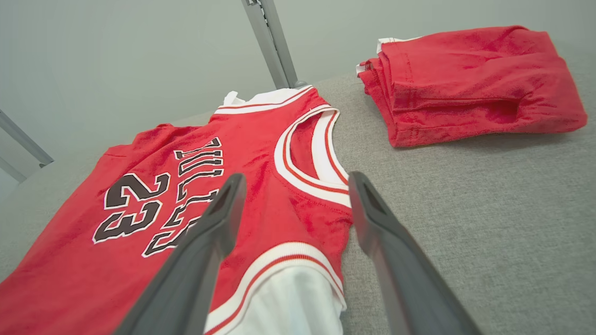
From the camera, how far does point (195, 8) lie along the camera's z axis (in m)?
0.601

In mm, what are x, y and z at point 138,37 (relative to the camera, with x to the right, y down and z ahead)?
(-419, -342, 641)

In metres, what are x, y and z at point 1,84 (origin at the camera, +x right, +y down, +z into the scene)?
(-0.931, -0.260, 0.717)

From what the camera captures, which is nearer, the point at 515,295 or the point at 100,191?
the point at 515,295

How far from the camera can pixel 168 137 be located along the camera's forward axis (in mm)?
343

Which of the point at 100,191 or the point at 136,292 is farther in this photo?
the point at 100,191

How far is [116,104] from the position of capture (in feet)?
2.515

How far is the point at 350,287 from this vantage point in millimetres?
170

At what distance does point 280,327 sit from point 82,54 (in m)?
0.889

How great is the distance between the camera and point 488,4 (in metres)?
0.597

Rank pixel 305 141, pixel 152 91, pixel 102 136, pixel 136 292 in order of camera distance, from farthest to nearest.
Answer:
pixel 102 136
pixel 152 91
pixel 305 141
pixel 136 292

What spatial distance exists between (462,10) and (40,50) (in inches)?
44.09

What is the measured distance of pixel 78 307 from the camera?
20.8 centimetres

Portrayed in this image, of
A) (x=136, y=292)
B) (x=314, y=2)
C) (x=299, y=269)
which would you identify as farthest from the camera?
(x=314, y=2)

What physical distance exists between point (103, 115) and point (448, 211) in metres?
0.972

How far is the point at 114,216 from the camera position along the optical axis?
0.278 meters

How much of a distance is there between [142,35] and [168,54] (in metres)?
0.074

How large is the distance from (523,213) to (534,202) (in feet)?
0.040

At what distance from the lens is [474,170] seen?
200 millimetres

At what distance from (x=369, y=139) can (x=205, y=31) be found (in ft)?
1.903

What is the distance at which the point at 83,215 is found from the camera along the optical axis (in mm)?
283

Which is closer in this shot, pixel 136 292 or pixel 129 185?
pixel 136 292

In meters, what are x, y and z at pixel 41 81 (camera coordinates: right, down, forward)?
(-0.782, -0.261, 0.716)
